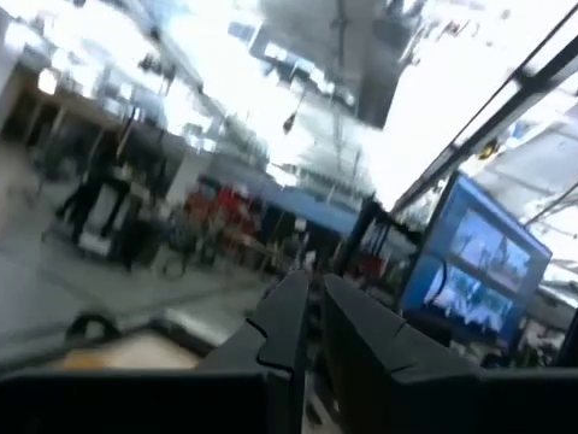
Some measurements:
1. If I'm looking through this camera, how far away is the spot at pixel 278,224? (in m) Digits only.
4.629
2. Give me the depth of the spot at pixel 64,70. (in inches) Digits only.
165.3
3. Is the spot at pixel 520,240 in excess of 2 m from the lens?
no
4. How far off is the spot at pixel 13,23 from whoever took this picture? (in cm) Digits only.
377.5
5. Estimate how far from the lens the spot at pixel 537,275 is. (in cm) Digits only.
120.2
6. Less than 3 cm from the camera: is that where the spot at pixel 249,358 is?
no
